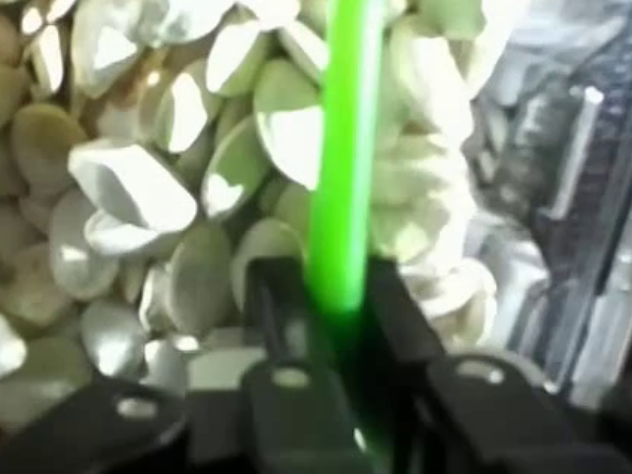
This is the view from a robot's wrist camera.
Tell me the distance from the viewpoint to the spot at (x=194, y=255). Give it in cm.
17.5 cm

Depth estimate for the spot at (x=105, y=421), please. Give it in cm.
11.5 cm

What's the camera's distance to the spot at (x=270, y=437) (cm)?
11.2 cm

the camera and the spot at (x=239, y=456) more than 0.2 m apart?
no

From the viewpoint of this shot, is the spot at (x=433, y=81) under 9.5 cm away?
no

